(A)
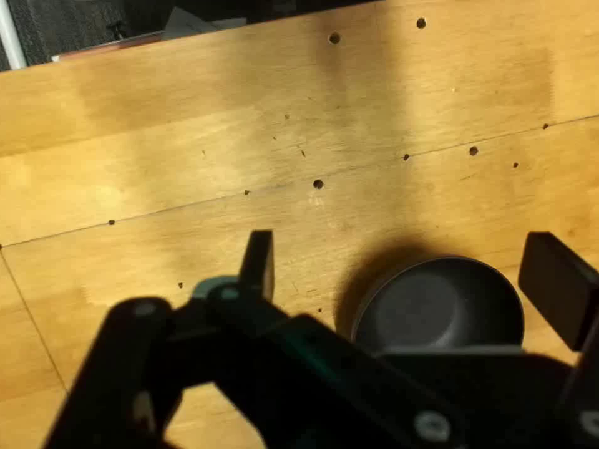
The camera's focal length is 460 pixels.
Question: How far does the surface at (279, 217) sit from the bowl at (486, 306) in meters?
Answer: 0.249

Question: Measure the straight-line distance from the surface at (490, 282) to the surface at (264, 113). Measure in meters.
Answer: 0.293

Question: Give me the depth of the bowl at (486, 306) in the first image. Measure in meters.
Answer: 0.497

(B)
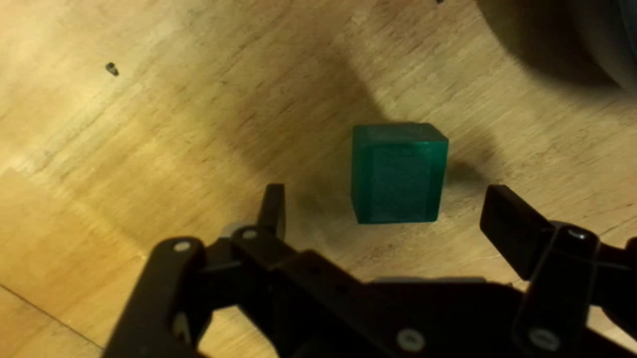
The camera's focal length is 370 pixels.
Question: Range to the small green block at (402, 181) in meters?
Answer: 0.151

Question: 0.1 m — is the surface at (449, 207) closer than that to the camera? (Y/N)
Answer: N

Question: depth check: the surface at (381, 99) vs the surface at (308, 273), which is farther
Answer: surface at (381, 99)

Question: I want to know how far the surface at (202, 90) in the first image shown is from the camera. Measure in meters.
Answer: 0.452

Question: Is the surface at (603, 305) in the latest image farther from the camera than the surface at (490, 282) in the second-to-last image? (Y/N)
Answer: N

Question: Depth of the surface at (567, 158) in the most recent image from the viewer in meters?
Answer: 0.186

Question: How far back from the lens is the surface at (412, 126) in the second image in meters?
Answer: 0.169

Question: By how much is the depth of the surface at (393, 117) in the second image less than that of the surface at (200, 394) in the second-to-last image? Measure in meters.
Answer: 0.342

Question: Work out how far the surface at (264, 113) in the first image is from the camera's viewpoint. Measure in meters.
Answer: 0.460

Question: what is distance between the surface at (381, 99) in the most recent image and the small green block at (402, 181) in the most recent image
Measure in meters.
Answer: 0.046

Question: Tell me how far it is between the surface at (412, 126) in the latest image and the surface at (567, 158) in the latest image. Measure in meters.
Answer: 0.085

